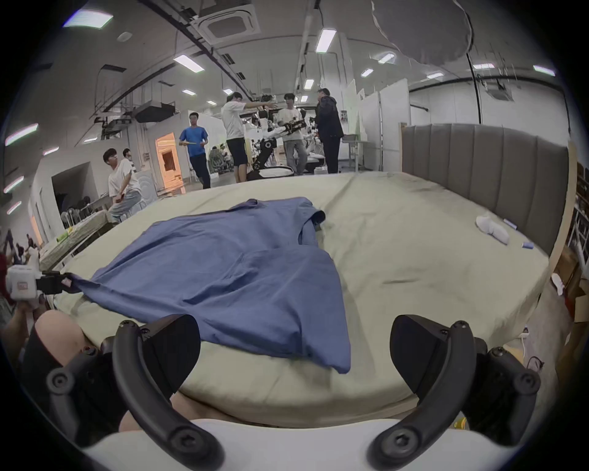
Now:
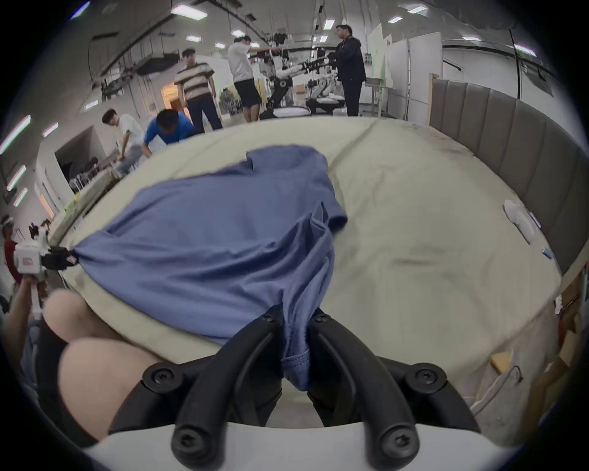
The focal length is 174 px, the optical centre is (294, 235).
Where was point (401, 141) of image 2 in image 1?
[378, 189]
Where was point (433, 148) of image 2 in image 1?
[407, 191]
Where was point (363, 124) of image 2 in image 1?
[344, 179]
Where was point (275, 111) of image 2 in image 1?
[261, 172]
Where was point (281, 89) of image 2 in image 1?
[267, 150]
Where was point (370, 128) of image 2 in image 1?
[350, 183]
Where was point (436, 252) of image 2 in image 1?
[418, 271]
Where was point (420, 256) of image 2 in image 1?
[404, 277]
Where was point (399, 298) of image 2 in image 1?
[393, 309]
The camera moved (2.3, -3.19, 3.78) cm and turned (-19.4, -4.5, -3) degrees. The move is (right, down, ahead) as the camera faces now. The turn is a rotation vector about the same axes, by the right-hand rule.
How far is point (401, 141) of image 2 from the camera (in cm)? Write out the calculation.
In image 1: (378, 189)
Lens distortion: too large to triangulate
Depth by eye: about 49.0 cm
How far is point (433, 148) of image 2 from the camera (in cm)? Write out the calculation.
In image 1: (407, 191)
Lens distortion: too large to triangulate
Depth by eye: about 45.2 cm
